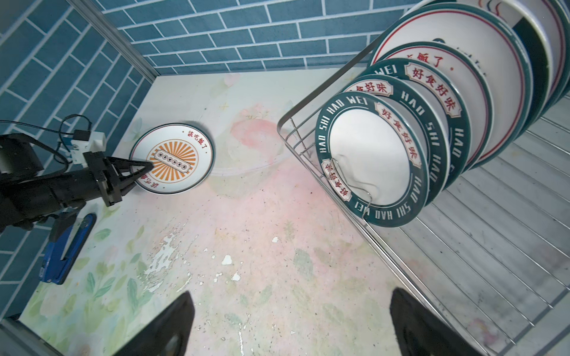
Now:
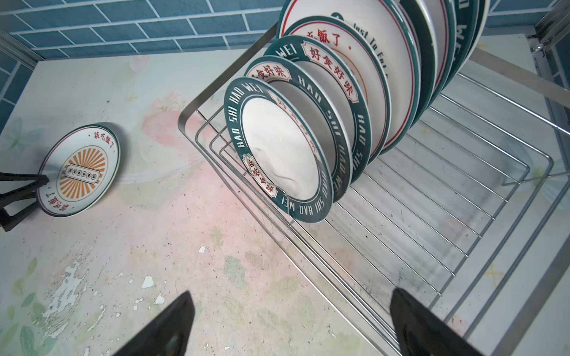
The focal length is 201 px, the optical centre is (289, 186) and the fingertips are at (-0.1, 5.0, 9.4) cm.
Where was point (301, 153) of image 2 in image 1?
[388, 161]
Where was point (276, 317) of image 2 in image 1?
[342, 314]
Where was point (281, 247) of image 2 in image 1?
[349, 248]
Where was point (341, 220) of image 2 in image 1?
[414, 232]
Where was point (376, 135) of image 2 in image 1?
[473, 148]
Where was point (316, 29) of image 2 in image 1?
[417, 53]
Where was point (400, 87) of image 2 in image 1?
[504, 105]
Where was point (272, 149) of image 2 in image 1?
[356, 155]
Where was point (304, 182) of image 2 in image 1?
[386, 188]
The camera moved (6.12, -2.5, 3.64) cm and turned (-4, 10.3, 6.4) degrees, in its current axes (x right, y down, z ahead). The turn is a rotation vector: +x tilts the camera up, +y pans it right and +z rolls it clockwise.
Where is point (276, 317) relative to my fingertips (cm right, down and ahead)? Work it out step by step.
In image 1: (342, 314)
Lens distortion: small
With the camera's turn undone = (342, 314) rotated by (4, -10.3, -6.4) degrees = (316, 287)
Shift in x = 316 - 276 = 40 px
Pixels from centre = 316 - 289 = 27 px
Depth = (focal length · move right - pixels from centre · move ahead) / shift = (201 · 6.12 - 27 · 3.64) / 40 = (1230.12 - 98.28) / 40 = 1131.84 / 40 = 28.3 cm
Right of the camera ≈ -1.8 cm
Down from the camera ≈ 17.4 cm
Offset = (right, down, depth) - fingertips = (-1.8, 17.4, 28.3) - (-0.1, 5.0, 9.4) = (-1.7, 12.4, 18.9) cm
If I closed now, would that point be between the fingertips? no
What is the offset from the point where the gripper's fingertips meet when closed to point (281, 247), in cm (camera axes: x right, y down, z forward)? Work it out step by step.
In image 1: (349, 248)
Lens distortion: small
With the camera's turn undone = (349, 248) rotated by (4, -10.3, -6.4) degrees = (316, 226)
Shift in x = 316 - 281 = 35 px
Pixels from centre = 316 - 289 = 27 px
Depth = (focal length · move right - pixels from centre · move ahead) / shift = (201 · 6.12 - 27 · 3.64) / 35 = (1230.12 - 98.28) / 35 = 1131.84 / 35 = 32.3 cm
Right of the camera ≈ -1.3 cm
Down from the camera ≈ 9.2 cm
Offset = (right, down, depth) - fingertips = (-1.3, 9.2, 32.3) - (-0.1, 5.0, 9.4) = (-1.2, 4.2, 22.9) cm
If I closed now, would that point be between the fingertips? no
